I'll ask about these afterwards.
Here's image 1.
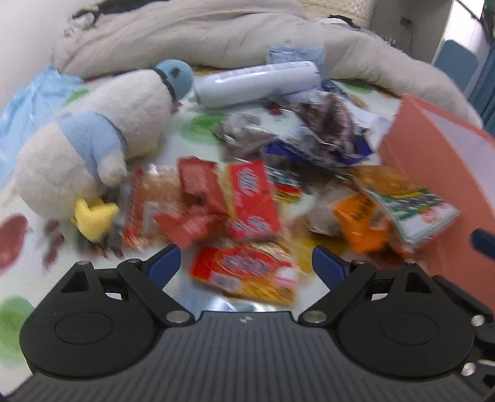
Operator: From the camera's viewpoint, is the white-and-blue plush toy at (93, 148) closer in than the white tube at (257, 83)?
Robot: yes
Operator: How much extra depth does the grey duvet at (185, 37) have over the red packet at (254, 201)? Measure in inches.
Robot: 6.8
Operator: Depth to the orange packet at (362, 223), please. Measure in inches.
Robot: 7.6
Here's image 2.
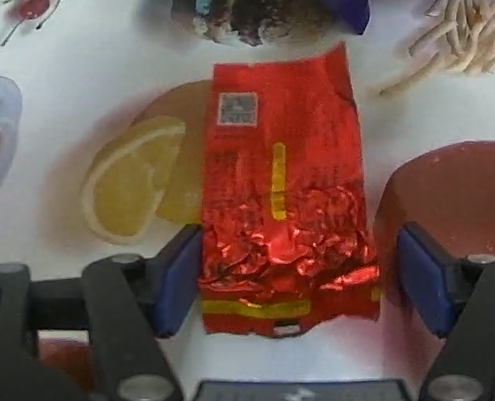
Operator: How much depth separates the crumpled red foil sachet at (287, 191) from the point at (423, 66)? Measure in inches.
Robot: 1.8
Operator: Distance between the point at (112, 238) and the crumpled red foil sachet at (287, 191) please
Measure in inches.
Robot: 2.5
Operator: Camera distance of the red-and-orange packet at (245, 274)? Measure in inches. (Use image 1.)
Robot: 7.8
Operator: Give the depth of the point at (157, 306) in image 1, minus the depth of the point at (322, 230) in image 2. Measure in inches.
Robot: -3.6
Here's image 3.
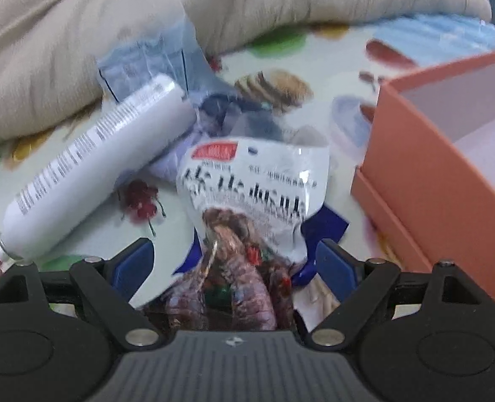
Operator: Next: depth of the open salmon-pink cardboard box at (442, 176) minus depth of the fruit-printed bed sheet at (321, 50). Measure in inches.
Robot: -10.0
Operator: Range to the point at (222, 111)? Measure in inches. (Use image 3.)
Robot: 10.4
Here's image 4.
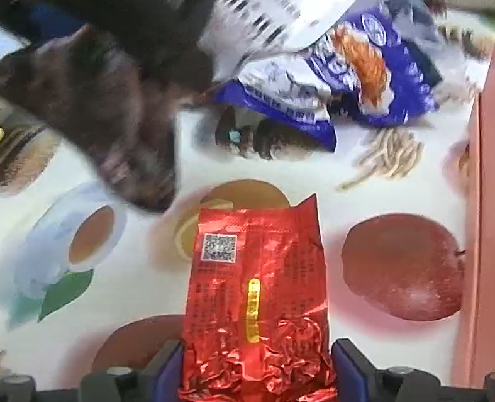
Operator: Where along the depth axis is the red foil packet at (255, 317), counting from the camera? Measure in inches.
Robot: 5.7
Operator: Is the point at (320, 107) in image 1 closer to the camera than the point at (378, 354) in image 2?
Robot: no
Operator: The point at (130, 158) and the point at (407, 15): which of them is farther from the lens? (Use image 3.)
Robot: point at (407, 15)
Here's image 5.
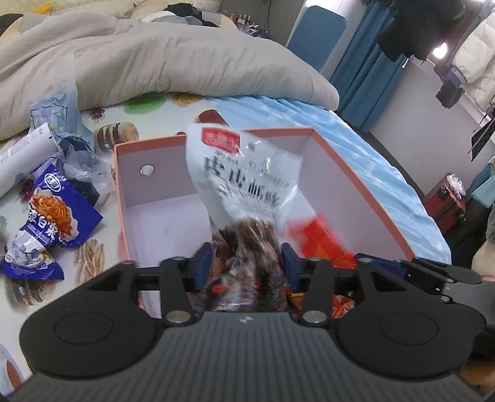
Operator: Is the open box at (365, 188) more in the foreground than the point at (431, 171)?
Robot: yes
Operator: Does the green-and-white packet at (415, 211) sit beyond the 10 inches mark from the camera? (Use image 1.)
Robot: no
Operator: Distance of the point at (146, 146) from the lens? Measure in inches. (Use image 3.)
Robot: 9.6
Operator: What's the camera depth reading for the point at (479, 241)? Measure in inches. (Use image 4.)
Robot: 9.6
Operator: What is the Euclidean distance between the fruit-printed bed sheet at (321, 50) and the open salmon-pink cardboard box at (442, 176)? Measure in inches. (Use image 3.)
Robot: 12.9
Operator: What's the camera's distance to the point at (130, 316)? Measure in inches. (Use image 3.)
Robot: 2.7
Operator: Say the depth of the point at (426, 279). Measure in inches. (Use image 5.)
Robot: 5.8
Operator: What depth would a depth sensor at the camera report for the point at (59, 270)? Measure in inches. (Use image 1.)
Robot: 6.7
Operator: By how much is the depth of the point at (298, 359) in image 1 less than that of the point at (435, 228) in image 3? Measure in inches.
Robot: 5.8
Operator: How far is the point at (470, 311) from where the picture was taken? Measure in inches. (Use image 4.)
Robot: 8.6
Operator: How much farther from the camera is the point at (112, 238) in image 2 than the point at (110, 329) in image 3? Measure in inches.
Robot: 4.6
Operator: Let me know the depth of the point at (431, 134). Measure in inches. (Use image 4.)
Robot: 14.4
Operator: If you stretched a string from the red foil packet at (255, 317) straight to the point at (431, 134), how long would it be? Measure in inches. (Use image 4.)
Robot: 11.1
